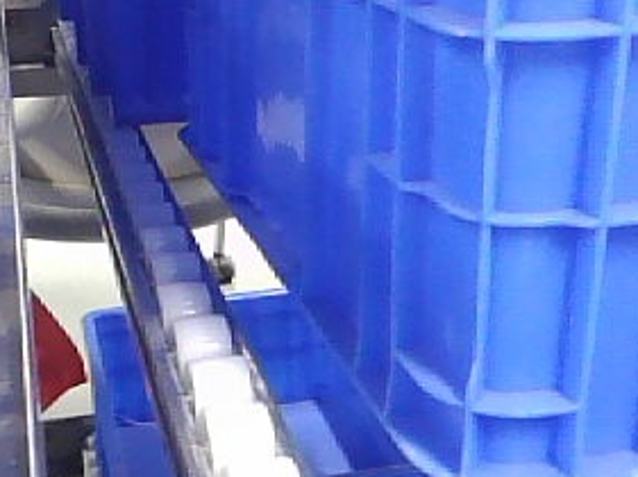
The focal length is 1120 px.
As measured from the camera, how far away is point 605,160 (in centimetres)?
28.7

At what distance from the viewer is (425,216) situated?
326mm

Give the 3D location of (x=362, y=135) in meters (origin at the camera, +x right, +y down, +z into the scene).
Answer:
(0.013, -0.032, 0.350)

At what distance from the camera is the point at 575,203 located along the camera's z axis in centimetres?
30.0

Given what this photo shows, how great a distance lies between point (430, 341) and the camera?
337 mm

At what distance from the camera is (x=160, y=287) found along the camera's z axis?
46.5cm

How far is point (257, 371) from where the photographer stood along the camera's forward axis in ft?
1.290

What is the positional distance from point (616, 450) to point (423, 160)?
98 millimetres

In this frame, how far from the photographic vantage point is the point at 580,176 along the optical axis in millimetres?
296

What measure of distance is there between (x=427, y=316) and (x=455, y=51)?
0.085 meters

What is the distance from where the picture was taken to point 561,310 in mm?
306

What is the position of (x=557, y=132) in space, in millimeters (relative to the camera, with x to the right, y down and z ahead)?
(58, -26, 287)

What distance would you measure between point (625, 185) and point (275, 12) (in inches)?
6.99

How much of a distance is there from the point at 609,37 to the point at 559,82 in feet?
0.048

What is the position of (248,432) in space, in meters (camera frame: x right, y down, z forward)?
(-0.022, 0.061, 0.352)

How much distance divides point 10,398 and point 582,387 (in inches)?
6.44

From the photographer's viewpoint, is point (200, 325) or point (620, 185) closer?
point (620, 185)

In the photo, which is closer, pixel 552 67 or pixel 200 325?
pixel 552 67

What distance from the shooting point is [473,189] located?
304mm

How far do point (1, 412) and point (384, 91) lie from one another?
14.6 cm
